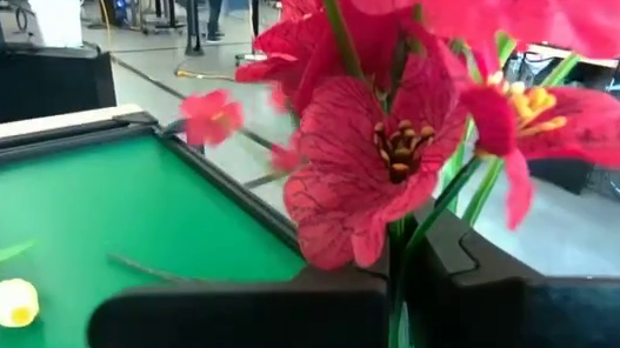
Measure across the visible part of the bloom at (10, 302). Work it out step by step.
Actual span ≈ 4.0 cm
Edge pixels: (7, 280), (14, 327)
Apparent span = √((14 - 7)² + (327 - 280)²) = 48 px
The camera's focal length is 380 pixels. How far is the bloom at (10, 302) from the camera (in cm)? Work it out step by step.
Depth = focal length × actual span / apparent span = 380 × 4.0 / 48 = 31.7 cm
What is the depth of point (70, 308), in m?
0.346
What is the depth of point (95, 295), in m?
0.363
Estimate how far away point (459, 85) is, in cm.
7.2
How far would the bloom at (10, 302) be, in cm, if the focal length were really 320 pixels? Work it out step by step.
Depth = focal length × actual span / apparent span = 320 × 4.0 / 48 = 26.7 cm
